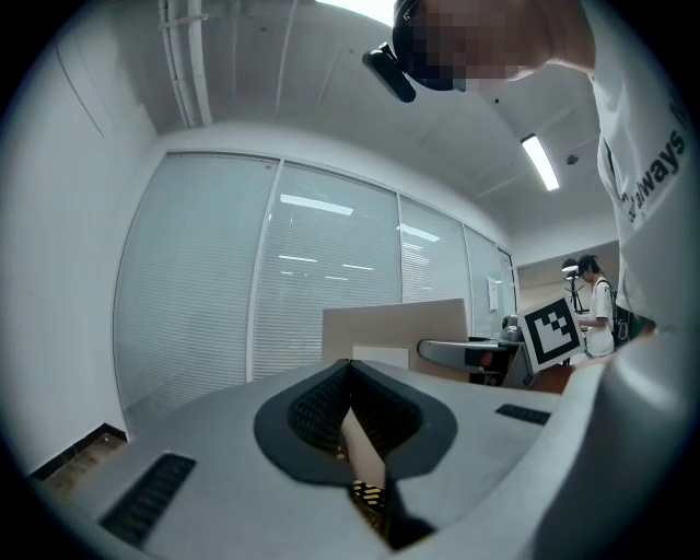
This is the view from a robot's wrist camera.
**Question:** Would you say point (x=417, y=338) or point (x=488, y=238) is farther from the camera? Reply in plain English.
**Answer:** It's point (x=488, y=238).

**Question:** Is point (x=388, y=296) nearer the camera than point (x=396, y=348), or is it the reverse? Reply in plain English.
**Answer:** The nearer one is point (x=396, y=348).

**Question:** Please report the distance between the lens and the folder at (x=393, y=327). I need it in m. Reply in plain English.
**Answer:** Looks like 0.22 meters.

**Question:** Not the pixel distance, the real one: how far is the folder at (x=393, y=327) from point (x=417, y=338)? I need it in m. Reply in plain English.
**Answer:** ~0.04 meters

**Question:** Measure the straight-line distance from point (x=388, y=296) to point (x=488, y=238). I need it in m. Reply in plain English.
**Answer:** My estimate is 2.39 meters.

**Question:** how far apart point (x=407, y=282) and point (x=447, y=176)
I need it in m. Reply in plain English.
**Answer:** It's about 2.02 meters.

